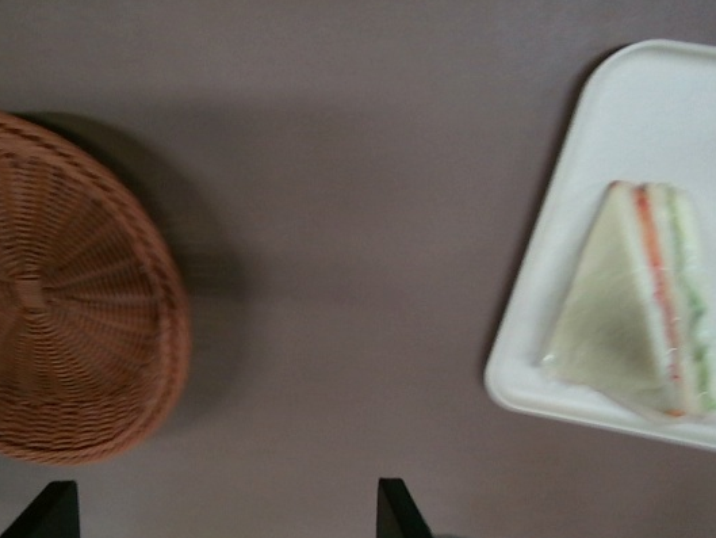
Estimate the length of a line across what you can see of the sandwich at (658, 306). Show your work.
Actual size ≈ 14.4 cm
Edges: (622, 404), (693, 215)
Size in pixels = √((693 - 622)² + (404 - 215)²) = 202 px
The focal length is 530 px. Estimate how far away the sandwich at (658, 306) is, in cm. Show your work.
Distance from the camera = focal length · actual size / size in pixels = 530 · 14.4 / 202 = 37.8 cm
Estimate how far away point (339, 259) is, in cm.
39.9
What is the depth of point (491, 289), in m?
0.392
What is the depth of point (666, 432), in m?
0.417
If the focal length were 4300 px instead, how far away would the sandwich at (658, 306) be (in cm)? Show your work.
Distance from the camera = focal length · actual size / size in pixels = 4300 · 14.4 / 202 = 306.5 cm
